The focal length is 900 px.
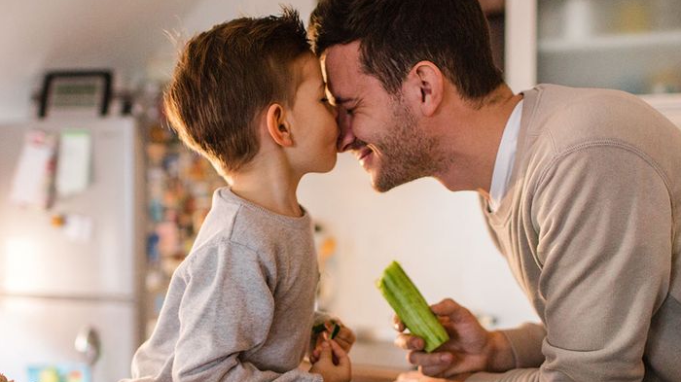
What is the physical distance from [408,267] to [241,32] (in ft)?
6.87

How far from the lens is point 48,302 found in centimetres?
343

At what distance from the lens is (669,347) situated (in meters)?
1.49

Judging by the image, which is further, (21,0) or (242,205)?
(21,0)

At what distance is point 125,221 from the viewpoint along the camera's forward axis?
3.34 m

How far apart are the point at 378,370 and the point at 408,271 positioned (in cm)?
70

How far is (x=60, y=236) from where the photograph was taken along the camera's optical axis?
11.2 ft

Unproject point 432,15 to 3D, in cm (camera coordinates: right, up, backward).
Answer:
(18, 34, -175)

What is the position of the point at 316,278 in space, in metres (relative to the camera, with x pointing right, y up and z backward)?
(-0.04, -0.16, -1.62)

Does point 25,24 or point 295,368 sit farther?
point 25,24

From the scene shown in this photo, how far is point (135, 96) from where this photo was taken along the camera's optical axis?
3.74 metres

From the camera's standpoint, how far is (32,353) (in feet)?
11.4

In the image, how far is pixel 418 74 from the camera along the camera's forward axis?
1.76 metres

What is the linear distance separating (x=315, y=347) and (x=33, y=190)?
210 cm

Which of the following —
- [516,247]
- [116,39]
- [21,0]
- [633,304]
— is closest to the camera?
[633,304]

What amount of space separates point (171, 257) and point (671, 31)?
196 cm

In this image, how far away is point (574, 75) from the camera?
299 centimetres

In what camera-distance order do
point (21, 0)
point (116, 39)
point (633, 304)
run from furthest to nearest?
1. point (116, 39)
2. point (21, 0)
3. point (633, 304)

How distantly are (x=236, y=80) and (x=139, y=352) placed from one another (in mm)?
509

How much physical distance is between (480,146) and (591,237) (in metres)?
0.42

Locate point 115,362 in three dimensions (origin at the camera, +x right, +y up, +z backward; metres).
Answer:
(-0.84, -0.64, -3.33)

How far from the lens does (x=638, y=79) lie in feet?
9.61

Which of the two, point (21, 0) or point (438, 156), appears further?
point (21, 0)
